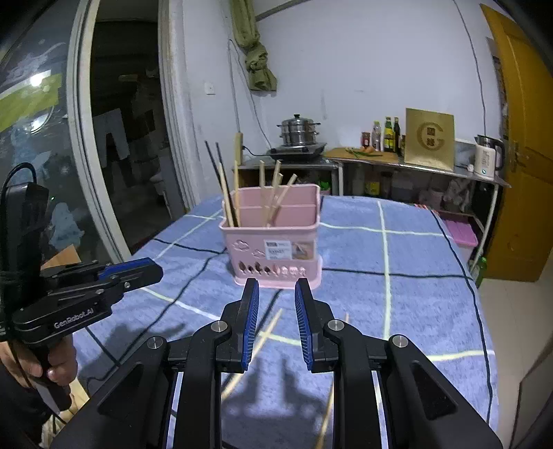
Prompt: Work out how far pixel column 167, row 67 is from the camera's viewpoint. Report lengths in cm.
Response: 90.7 centimeters.

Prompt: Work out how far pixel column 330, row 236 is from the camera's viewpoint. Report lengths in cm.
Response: 44.8 centimeters.

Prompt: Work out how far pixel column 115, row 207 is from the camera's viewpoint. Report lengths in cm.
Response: 263.9 centimeters.

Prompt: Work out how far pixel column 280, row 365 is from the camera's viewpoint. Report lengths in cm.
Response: 21.4 centimeters.

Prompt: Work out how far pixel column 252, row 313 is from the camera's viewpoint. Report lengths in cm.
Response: 9.0 centimeters.

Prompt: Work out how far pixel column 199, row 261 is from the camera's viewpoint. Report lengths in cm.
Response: 40.9 centimeters.

